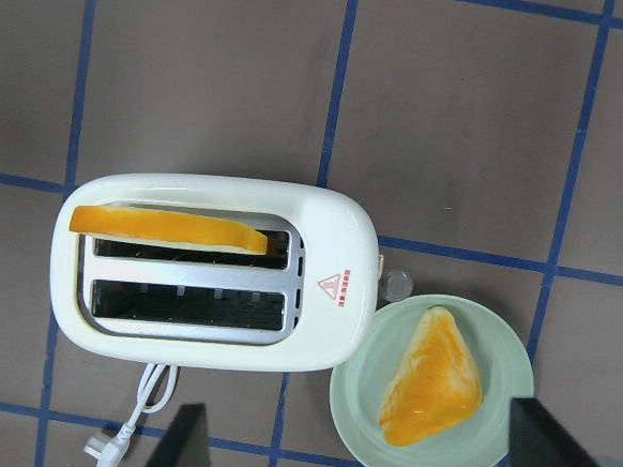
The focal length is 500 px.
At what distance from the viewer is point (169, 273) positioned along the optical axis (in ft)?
1.101

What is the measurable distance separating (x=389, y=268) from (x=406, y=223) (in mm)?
48

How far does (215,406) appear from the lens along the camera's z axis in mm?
518

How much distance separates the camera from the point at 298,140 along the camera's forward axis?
48.2 cm

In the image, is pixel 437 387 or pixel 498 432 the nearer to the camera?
pixel 437 387

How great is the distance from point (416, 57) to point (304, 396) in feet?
1.164

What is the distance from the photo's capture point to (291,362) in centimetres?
33.6

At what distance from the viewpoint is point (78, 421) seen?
525 millimetres

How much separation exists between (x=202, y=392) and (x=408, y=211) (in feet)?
0.918

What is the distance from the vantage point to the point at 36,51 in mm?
478

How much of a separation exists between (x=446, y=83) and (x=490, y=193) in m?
0.114

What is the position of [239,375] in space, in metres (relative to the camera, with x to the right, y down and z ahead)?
(-0.074, 0.146, 0.514)

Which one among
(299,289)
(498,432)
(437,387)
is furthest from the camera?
(498,432)

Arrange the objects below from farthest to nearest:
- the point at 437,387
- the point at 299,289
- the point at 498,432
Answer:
the point at 498,432 > the point at 437,387 > the point at 299,289

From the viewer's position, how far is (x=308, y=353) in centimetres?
33.5

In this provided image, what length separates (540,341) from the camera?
50.0 cm

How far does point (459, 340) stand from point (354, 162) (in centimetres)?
19.7

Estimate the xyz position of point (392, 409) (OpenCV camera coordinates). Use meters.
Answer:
(0.077, 0.168, 0.474)

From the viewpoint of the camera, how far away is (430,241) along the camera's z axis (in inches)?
19.31

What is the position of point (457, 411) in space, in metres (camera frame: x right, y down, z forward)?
(0.137, 0.167, 0.465)

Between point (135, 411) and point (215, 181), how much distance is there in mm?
297
